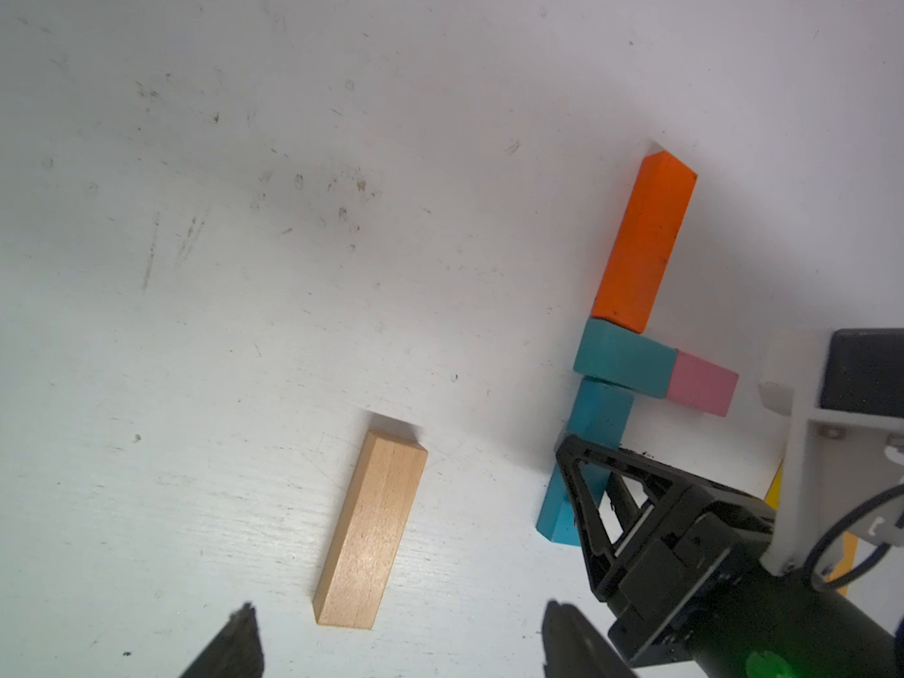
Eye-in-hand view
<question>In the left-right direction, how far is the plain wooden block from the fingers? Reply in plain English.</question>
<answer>The sideways correction needed to align the end effector with the plain wooden block is 1.8 centimeters left.</answer>
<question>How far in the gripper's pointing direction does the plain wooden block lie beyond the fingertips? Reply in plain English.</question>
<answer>The forward distance from the fingertips along the gripper's axis to the plain wooden block is 9.4 centimeters.</answer>
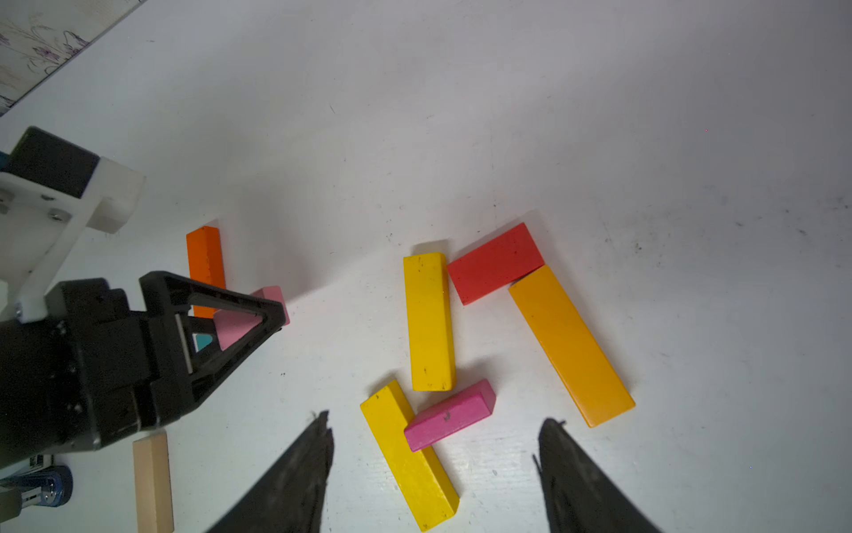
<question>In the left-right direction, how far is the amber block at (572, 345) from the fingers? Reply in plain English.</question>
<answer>The sideways correction needed to align the end effector with the amber block at (572, 345) is 8.4 centimeters right.</answer>
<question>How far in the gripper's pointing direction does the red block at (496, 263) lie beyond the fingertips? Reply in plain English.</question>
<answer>The forward distance from the fingertips along the gripper's axis to the red block at (496, 263) is 12.0 centimeters.</answer>
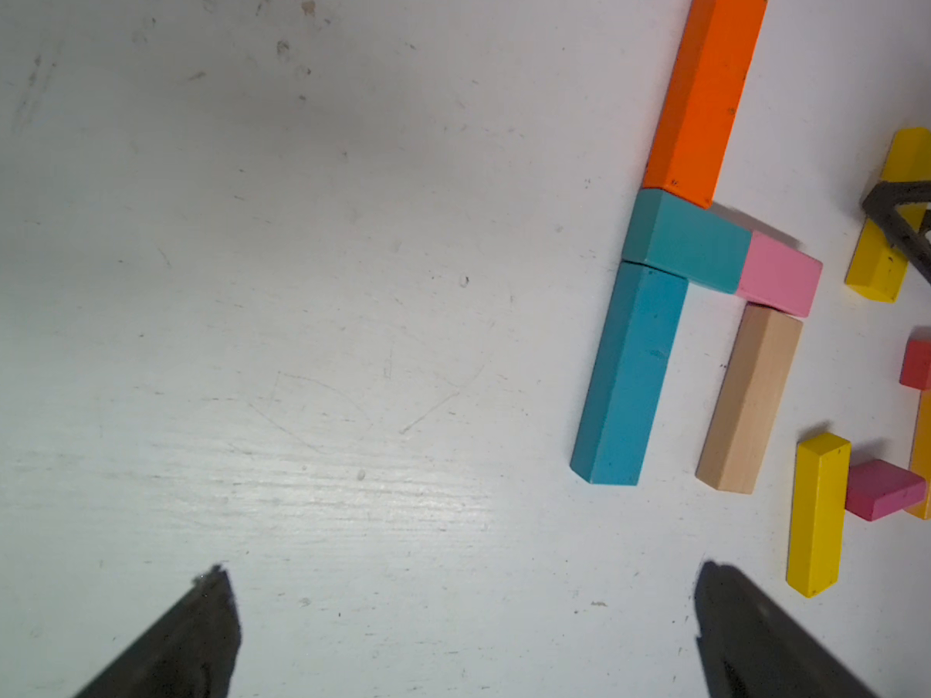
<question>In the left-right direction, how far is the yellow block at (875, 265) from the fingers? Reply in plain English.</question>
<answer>The sideways correction needed to align the end effector with the yellow block at (875, 265) is 22.8 centimeters right.</answer>
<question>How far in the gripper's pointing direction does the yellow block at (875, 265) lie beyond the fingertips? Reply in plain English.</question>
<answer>The forward distance from the fingertips along the gripper's axis to the yellow block at (875, 265) is 21.0 centimeters.</answer>
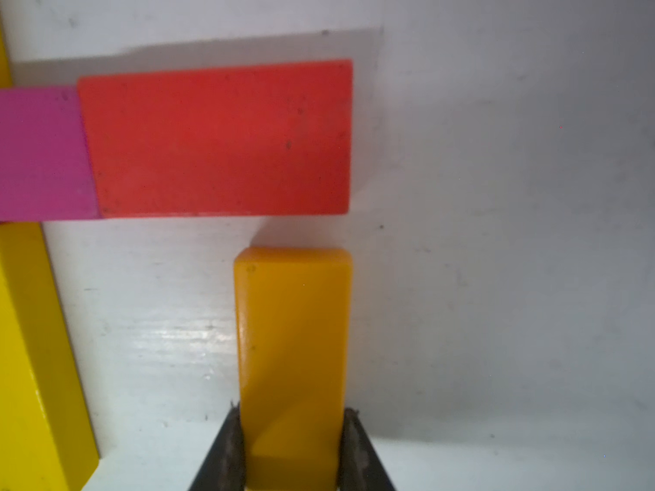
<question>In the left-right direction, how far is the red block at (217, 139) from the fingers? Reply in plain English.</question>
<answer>The sideways correction needed to align the end effector with the red block at (217, 139) is 2.0 centimeters left.</answer>
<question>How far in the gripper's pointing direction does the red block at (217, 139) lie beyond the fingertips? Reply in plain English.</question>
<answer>The forward distance from the fingertips along the gripper's axis to the red block at (217, 139) is 0.6 centimeters.</answer>
